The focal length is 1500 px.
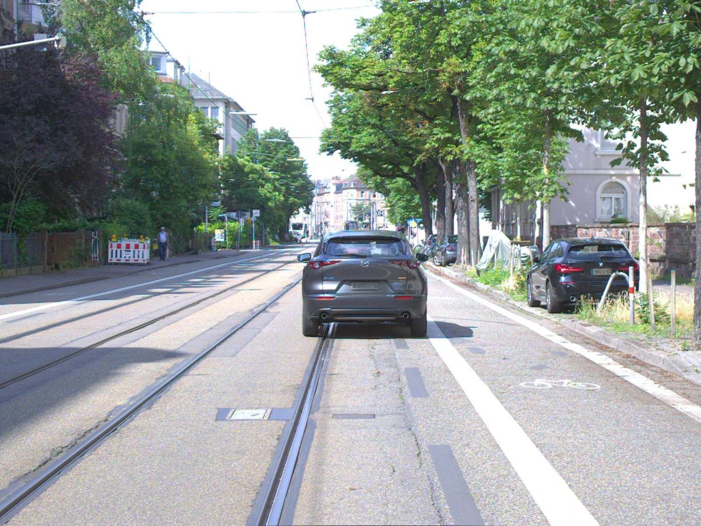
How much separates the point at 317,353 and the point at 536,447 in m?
8.02

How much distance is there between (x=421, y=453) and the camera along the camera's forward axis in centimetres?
1017

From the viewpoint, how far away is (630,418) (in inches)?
482

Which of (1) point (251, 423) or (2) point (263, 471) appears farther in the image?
(1) point (251, 423)

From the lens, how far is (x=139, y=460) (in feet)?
32.1

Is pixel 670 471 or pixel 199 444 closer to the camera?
pixel 670 471

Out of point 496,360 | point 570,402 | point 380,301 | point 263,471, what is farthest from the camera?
point 380,301

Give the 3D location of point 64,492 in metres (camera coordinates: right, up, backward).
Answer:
(-1.63, -1.29, -8.55)

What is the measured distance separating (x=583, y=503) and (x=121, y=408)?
17.7 feet

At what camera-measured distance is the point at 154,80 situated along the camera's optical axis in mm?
69075

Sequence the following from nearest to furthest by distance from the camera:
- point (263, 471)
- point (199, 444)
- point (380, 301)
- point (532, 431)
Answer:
1. point (263, 471)
2. point (199, 444)
3. point (532, 431)
4. point (380, 301)

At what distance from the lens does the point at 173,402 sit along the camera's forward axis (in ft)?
42.9

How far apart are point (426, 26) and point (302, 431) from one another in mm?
45678

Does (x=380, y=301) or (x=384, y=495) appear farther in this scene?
(x=380, y=301)

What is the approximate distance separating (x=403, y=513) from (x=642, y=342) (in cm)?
1140

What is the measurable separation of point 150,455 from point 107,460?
288mm

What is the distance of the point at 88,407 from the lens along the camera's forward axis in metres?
12.8

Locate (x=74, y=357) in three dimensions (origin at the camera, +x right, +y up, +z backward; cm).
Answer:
(-329, -112, -1791)

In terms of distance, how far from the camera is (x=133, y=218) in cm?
7627

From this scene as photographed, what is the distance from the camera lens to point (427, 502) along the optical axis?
835 centimetres

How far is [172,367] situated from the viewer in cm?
1649

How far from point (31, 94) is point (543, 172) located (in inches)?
781

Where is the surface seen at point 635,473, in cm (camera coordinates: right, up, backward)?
(181, -133, -956)
